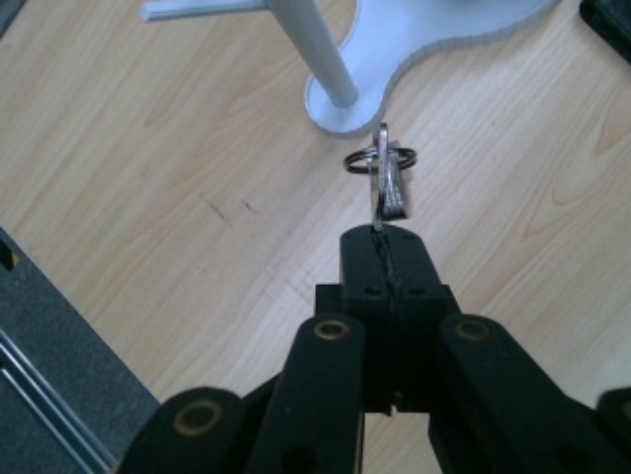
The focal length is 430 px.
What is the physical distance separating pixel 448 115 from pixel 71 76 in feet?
1.06

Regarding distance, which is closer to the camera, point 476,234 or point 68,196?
point 476,234

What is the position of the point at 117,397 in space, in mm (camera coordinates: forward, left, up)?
(1049, 479, -390)

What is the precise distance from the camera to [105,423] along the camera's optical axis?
1055 millimetres

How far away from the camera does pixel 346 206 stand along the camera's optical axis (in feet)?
1.02

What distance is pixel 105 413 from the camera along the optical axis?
1056 mm

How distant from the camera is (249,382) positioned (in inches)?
12.73

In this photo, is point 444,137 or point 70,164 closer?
point 444,137

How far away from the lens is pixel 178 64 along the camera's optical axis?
1.161ft

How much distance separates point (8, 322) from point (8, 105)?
3.200 ft

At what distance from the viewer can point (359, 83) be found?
0.988ft

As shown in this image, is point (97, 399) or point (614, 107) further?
point (97, 399)

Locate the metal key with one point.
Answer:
[389,186]

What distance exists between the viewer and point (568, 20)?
0.912ft

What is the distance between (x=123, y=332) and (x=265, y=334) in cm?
12.4

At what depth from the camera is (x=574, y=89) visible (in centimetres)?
27.5

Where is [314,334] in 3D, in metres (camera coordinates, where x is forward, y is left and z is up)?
(0.072, 0.000, -0.016)

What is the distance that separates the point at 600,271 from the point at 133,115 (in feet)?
1.22

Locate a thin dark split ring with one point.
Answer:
(407,158)
